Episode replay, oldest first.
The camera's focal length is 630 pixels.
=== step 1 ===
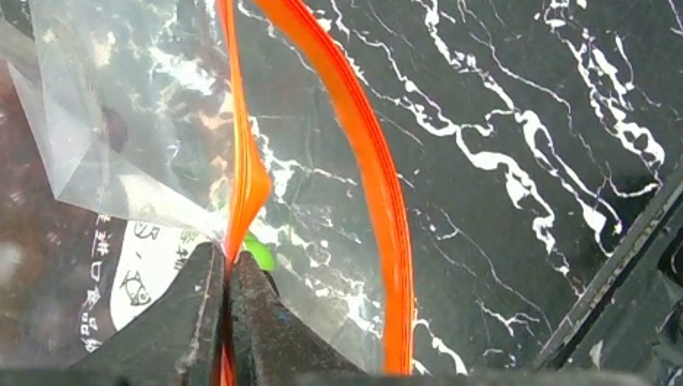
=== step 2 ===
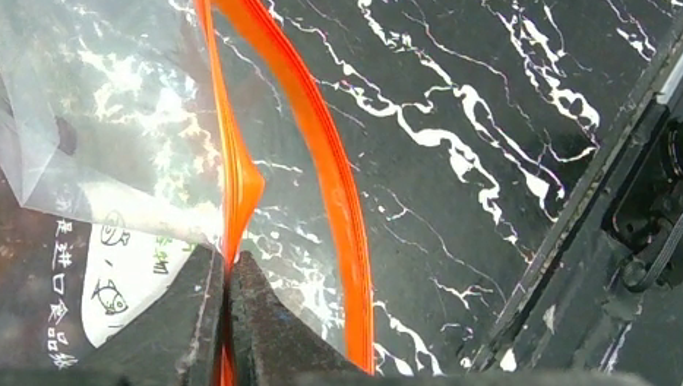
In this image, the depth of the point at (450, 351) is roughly 40.3 cm.
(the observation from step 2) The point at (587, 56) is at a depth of 51.4 cm.
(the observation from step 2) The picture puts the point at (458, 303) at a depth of 41.3 cm.
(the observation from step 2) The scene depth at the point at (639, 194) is 49.5 cm.
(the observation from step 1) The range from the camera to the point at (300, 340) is 9.2 cm.
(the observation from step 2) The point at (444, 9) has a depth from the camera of 46.6 cm.
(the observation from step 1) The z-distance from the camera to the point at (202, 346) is 9.5 cm.
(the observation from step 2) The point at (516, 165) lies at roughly 46.0 cm from the camera.
